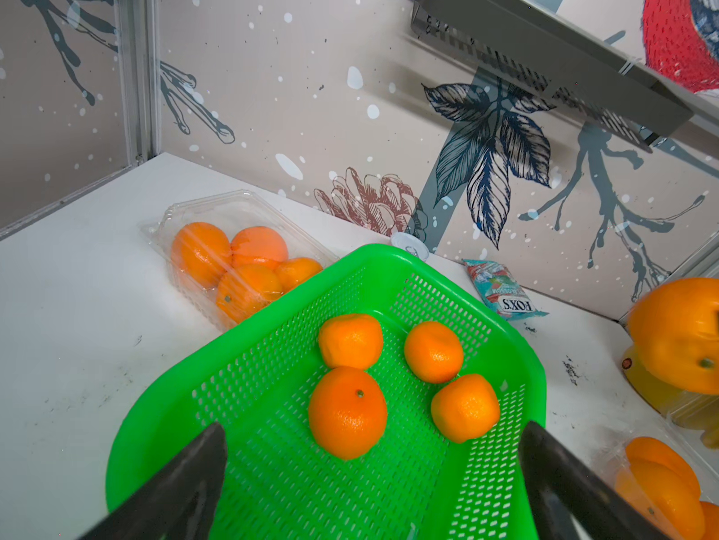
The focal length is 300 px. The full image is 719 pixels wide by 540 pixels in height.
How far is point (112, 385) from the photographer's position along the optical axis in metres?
0.284

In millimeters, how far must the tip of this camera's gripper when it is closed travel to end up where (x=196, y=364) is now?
177

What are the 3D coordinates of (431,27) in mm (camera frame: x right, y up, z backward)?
(91, 286, -372)

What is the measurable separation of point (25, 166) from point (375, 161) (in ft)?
1.722

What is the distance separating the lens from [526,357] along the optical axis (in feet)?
1.196

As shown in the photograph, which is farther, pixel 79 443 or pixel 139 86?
pixel 139 86

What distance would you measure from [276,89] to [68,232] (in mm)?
377

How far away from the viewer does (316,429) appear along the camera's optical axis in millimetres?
278

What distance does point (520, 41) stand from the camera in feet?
1.174

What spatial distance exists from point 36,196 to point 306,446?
0.504m

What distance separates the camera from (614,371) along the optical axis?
58.9 cm

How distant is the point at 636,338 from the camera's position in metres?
0.227

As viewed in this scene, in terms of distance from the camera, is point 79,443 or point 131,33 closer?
point 79,443

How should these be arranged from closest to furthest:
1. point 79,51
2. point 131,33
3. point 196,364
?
point 196,364 < point 79,51 < point 131,33

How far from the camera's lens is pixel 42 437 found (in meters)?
0.244

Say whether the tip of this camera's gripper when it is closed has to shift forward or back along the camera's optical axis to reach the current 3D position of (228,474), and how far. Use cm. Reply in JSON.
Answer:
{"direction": "forward", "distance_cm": 16.7}

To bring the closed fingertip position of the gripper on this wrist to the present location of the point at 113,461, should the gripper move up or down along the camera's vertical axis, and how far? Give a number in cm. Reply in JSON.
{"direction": "down", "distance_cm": 4.9}

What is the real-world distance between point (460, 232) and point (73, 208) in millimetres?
676

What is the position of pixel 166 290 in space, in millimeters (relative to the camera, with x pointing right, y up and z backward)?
(-233, -23, -377)

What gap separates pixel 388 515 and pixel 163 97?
705mm

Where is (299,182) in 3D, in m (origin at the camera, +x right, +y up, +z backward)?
(-0.127, 0.175, -0.649)

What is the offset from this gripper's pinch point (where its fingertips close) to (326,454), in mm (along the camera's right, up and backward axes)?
(-35, -118, -202)

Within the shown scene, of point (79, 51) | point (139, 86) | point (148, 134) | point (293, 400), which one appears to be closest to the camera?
point (293, 400)

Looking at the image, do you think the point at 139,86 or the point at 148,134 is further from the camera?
the point at 148,134

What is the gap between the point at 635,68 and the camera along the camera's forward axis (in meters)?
0.456

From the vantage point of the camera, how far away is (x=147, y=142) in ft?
1.934

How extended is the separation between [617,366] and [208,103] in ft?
3.080
